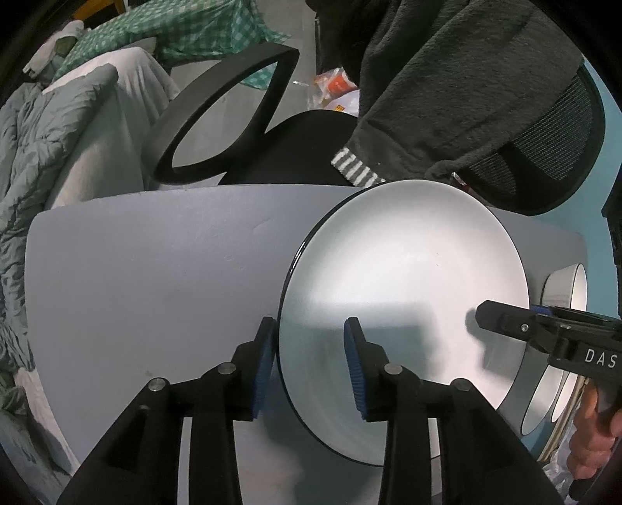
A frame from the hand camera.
Operator: Is the top plate at (404, 295) nearer than 67 millimetres to the camera or not? Write 1 for yes and 0 for no.
Robot: 0
Operator: For the dark fleece garment at (447, 86) and the table at (156, 272), which is farther from the camera?
Robot: The dark fleece garment is farther.
Operator: The black office chair at (241, 117) is how far from the camera? Measure in mm.
Robot: Roughly 833 millimetres from the viewpoint.
Operator: For this image, determine the depth of the surface at (404, 323). Measure in mm.
Robot: 140 millimetres or so.
Operator: What depth does the camera see the surface at (263, 252) at? Measure in mm.
Robot: Roughly 157 millimetres from the viewpoint.
Operator: The surface at (309, 65) — depth? Measure in mm.
Robot: Roughly 889 millimetres.
